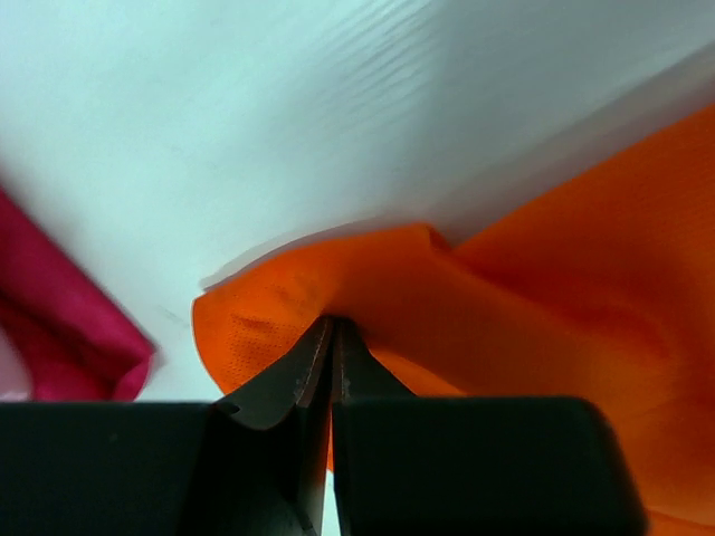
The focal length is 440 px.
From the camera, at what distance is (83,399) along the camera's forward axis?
0.201 metres

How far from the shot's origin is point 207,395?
0.229m

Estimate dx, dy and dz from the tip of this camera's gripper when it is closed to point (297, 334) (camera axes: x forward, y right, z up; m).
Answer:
(0.002, -0.014, -0.004)

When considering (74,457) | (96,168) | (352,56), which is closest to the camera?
(74,457)

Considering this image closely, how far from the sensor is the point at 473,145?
0.311ft

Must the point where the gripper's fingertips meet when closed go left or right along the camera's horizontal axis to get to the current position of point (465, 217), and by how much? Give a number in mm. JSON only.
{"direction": "right", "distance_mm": 33}

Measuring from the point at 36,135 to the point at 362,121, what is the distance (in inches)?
4.70

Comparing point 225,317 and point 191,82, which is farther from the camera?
point 225,317

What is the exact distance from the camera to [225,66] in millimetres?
105

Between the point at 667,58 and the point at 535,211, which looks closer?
the point at 667,58

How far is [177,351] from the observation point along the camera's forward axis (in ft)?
0.687

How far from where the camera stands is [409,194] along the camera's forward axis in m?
0.108

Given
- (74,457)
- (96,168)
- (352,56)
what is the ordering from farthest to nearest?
1. (96,168)
2. (352,56)
3. (74,457)

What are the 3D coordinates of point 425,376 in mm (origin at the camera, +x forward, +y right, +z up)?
(133, 22, -31)

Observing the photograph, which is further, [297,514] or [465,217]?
[465,217]

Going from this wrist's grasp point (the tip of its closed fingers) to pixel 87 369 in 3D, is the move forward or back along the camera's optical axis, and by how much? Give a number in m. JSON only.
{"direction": "forward", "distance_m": 0.058}

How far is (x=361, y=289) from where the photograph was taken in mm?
126

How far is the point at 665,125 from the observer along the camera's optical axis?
0.079 meters

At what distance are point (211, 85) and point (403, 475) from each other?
10.8 cm

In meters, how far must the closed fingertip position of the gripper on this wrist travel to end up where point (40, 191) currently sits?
0.126

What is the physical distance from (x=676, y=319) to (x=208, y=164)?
125 mm

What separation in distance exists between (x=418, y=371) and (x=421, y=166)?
0.063m

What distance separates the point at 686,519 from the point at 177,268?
7.11 inches

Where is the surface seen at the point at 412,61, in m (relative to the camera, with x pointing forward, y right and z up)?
(0.089, 0.012, 0.044)

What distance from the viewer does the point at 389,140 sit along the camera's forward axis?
101mm

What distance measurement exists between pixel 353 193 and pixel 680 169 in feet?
0.229

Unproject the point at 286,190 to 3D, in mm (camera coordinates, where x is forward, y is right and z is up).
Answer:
(122, -19, 24)
